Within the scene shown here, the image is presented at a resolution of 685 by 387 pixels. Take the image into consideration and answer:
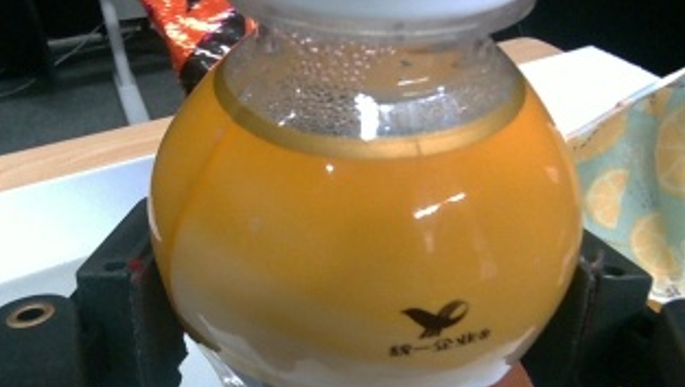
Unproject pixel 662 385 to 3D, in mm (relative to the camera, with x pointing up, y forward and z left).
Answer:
(-28, 72, -46)

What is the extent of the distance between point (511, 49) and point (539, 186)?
64.5cm

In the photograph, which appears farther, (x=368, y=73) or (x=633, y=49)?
(x=633, y=49)

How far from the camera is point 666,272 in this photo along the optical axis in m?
0.252

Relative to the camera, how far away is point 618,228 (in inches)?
10.39

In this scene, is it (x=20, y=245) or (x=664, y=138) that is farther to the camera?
(x=20, y=245)

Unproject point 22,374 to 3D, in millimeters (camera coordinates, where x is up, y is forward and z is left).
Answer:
(-22, 54, 39)

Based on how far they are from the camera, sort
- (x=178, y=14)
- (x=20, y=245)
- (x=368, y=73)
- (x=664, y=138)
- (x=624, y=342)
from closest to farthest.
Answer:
1. (x=368, y=73)
2. (x=624, y=342)
3. (x=178, y=14)
4. (x=664, y=138)
5. (x=20, y=245)

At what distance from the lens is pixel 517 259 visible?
6.3 cm

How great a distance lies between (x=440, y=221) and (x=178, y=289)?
0.126 ft

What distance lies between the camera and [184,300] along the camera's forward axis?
0.220 feet

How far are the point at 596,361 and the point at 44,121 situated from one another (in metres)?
1.749

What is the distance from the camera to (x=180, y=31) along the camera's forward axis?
0.692 ft

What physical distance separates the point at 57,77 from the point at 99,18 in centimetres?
28.4

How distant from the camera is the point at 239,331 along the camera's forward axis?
2.48 inches

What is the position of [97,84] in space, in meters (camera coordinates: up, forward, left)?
(0.401, 1.666, 0.897)

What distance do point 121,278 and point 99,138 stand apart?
1.402ft

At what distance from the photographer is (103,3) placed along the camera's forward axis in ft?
4.668

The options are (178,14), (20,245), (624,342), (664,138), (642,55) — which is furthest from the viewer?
(642,55)

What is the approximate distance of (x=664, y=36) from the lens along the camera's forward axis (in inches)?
52.25

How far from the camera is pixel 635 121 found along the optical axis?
0.279m

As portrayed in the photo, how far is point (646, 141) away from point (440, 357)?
10.33 inches

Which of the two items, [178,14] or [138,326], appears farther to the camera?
[178,14]
